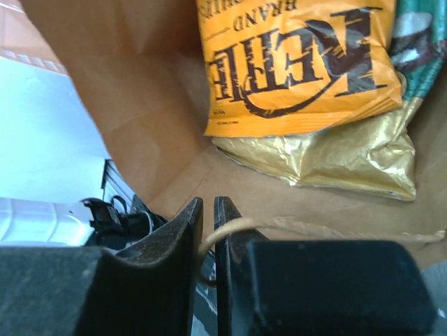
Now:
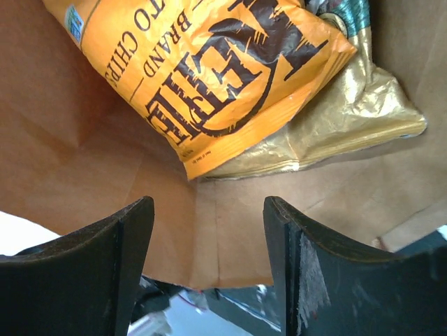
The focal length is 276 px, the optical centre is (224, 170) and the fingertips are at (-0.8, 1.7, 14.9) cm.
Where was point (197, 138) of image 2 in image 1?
[236, 103]
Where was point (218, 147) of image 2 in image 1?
[246, 122]
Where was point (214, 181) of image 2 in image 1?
[221, 155]
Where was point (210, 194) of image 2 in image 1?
[211, 162]
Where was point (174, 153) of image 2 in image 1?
[207, 107]
